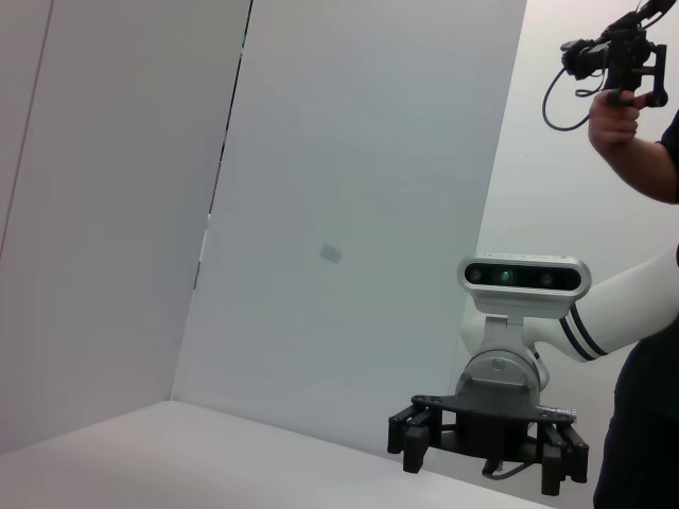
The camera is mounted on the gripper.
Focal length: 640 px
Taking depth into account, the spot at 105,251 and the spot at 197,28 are 339 mm apart.
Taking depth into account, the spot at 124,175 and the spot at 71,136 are 111 mm apart.
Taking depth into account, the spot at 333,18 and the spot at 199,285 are 461 mm apart.
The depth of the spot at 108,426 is 814 mm.
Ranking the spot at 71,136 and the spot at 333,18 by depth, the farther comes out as the spot at 333,18.
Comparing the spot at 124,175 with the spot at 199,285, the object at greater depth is the spot at 199,285.
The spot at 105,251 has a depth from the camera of 774 mm.
